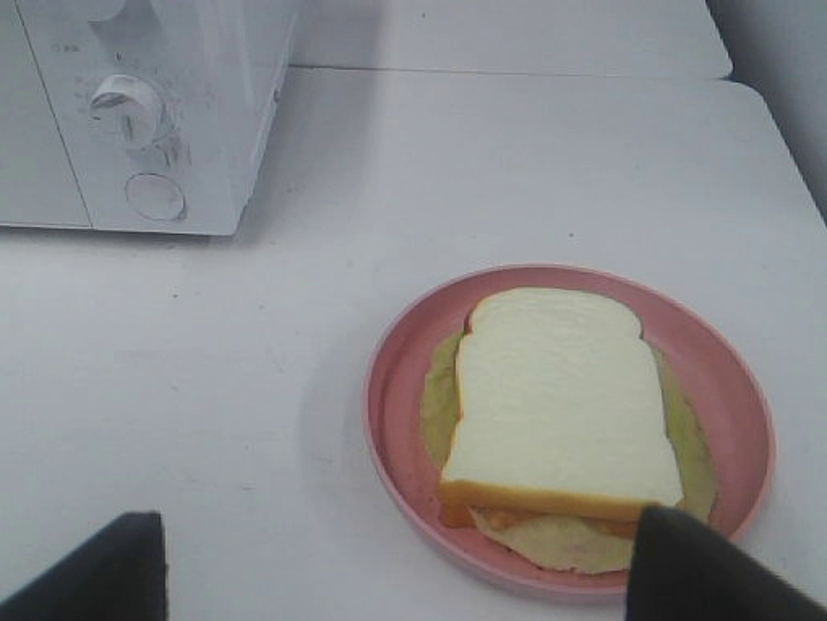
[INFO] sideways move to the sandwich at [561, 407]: Right: 8.4 cm
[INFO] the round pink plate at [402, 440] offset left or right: Right: 0.8 cm
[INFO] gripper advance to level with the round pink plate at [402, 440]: 28.4 cm
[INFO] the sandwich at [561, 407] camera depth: 39.2 cm
